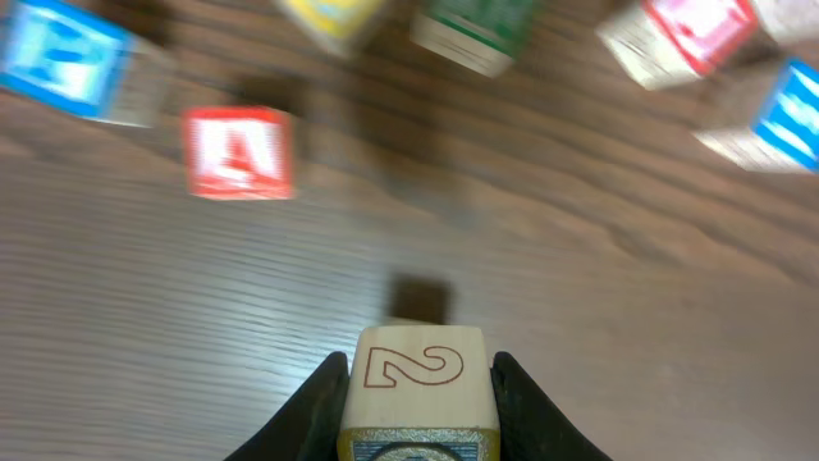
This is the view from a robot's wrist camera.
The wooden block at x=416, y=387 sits 1.4 cm from the gripper's fingertips.
